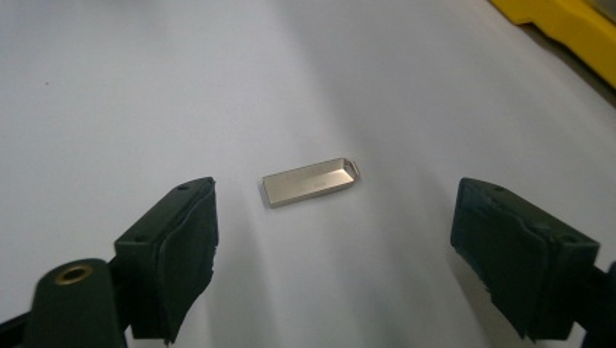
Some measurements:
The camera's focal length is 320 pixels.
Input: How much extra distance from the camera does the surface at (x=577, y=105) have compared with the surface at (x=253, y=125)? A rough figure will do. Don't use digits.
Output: One inch
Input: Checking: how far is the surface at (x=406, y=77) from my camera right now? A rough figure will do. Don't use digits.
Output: Seven inches
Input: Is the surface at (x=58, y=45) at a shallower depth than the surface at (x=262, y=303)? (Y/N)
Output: N
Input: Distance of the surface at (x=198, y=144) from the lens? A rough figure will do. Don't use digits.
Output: Five inches
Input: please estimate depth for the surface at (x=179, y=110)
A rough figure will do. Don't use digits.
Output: Six inches
